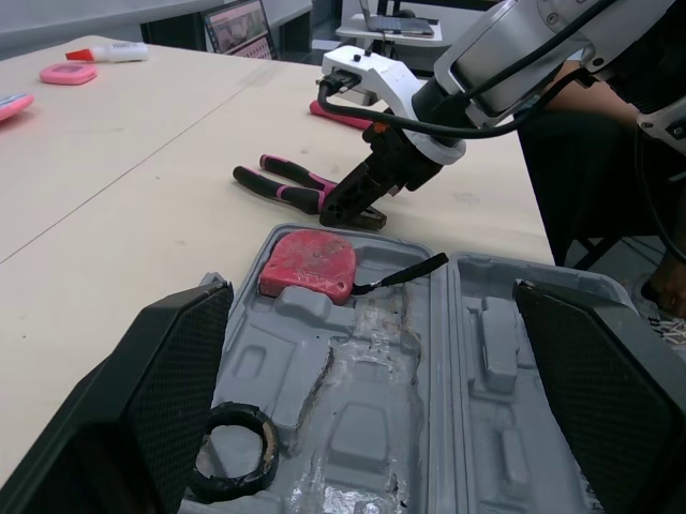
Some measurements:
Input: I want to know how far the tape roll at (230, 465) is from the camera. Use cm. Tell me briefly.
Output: Maybe 18.3 centimeters.
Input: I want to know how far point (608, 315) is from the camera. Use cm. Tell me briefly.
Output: Maybe 7.1 centimeters.
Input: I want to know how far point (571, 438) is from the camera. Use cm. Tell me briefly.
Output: Maybe 7.8 centimeters.
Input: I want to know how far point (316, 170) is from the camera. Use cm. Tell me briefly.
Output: Maybe 43.2 centimeters.
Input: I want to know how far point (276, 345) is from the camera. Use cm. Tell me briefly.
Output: Maybe 23.8 centimeters.
